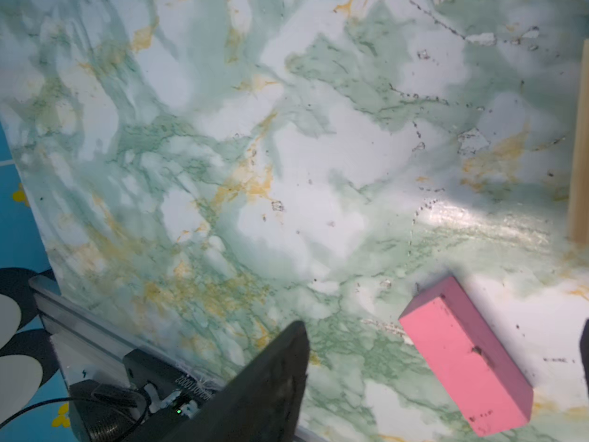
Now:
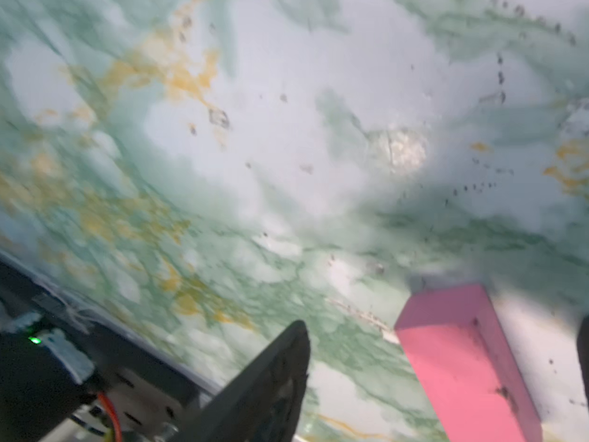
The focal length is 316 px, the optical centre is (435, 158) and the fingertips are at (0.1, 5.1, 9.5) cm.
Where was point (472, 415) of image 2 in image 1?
[465, 380]
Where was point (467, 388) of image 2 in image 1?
[454, 355]
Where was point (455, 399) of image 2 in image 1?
[450, 368]
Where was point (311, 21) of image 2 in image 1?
[316, 133]
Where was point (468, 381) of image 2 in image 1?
[453, 348]
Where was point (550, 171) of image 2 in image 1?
[463, 182]
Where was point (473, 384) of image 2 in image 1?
[456, 349]
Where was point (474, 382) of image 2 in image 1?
[457, 348]
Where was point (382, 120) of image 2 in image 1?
[365, 179]
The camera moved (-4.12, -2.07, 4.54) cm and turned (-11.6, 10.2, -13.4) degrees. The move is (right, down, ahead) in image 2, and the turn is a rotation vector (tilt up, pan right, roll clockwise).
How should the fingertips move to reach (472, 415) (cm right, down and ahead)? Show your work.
Same point in image 1: (465, 380)
Lens distortion: small
Corrected for the turn = (465, 380) rotated by (11.6, -10.2, 13.4) degrees = (368, 292)
Disparity in y = 292 - 415 = -123 px
Pixels from centre = 292 - 158 = 134 px
Depth = (focal length × move down - pixels from centre × move ahead) / disparity = (316 × (-2.07) - 134 × 4.54) / (-123) = (-654.12 - 608.36) / (-123) = -1262.48 / (-123) = 10.3 cm
Right of the camera ≈ 1.1 cm
Down from the camera ≈ 7.9 cm
Offset = (right, down, depth) - fingertips = (1.1, 7.9, 10.3) - (0.1, 5.1, 9.5) = (1.0, 2.8, 0.8) cm
Between the fingers? no
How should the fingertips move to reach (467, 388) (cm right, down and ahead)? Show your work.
Same point in image 1: (454, 355)
Lens distortion: small
Corrected for the turn = (454, 355) rotated by (11.6, -10.2, 13.4) degrees = (363, 271)
Disparity in y = 271 - 388 = -117 px
Pixels from centre = 271 - 158 = 113 px
Depth = (focal length × move down - pixels from centre × move ahead) / disparity = (316 × (-2.07) - 113 × 4.54) / (-117) = (-654.12 - 513.02) / (-117) = -1167.14 / (-117) = 10.0 cm
Right of the camera ≈ 1.0 cm
Down from the camera ≈ 6.8 cm
Offset = (right, down, depth) - fingertips = (1.0, 6.8, 10.0) - (0.1, 5.1, 9.5) = (0.9, 1.7, 0.5) cm
Between the fingers? maybe
